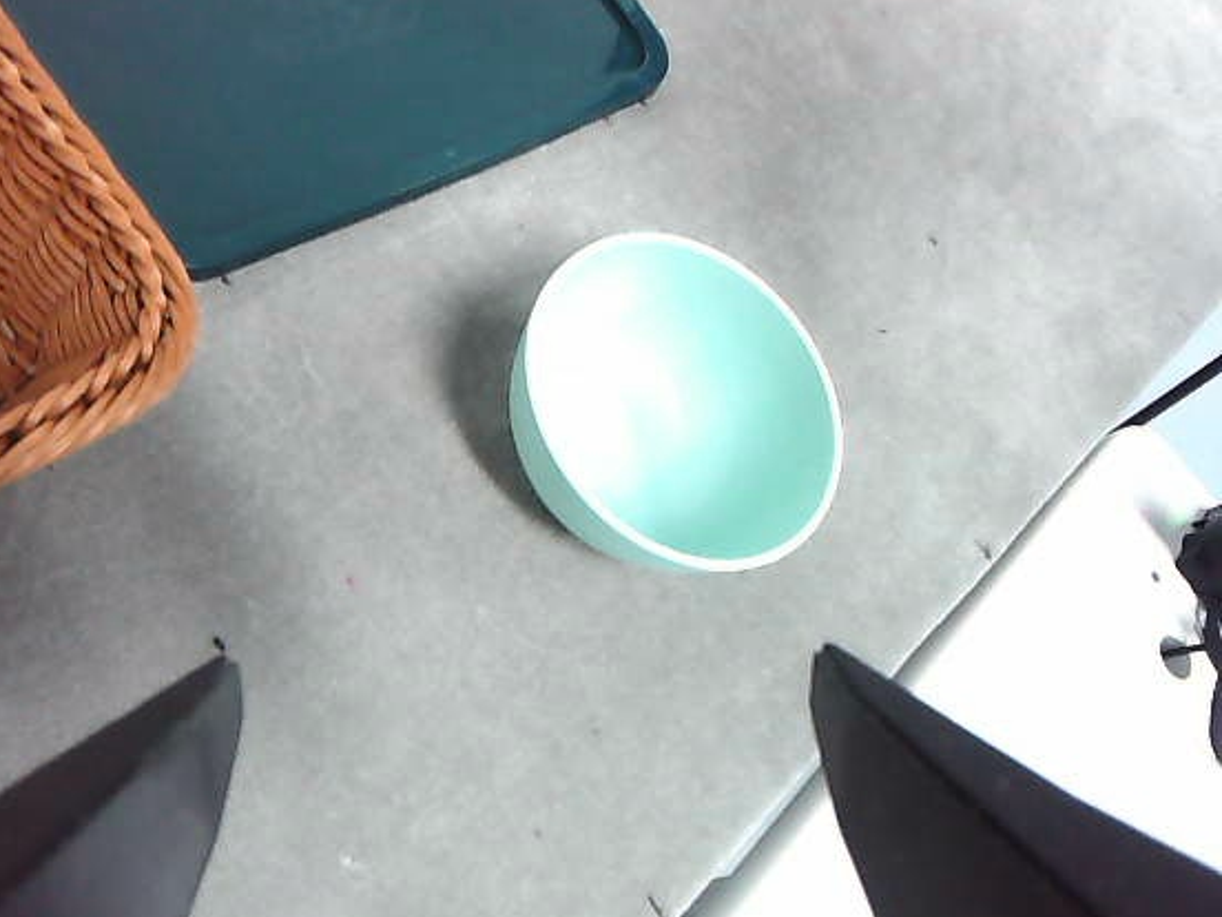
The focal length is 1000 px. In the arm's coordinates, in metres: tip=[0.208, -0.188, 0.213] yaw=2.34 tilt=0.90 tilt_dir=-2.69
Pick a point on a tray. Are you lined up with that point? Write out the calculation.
Tray: at (282, 60)
Where the gripper would land if lowered straight down: (287, 847)
Error right in the picture ≈ -0.035 m
Error up in the picture ≈ 0.270 m
Picture right, in the arm's axes = (cos(yaw), sin(yaw)) = (cos(2.34), sin(2.34)) = (-0.696, 0.718)
Picture up, in the arm's axes = (-sin(yaw), cos(yaw)) = (-0.718, -0.696)
Move = error right * picture right + error up * picture up = -0.035 * (-0.696, 0.718) + 0.270 * (-0.718, -0.696) = (-0.170, -0.213) m
Target = tip + move = (0.208, -0.188) + (-0.170, -0.213) = (0.038, -0.401) m
Distance to move = sqrt((-0.170)^2 + (-0.213)^2) = 0.273 m
Lined up (within 0.02 m)? 0.273 >= 0.02, so no
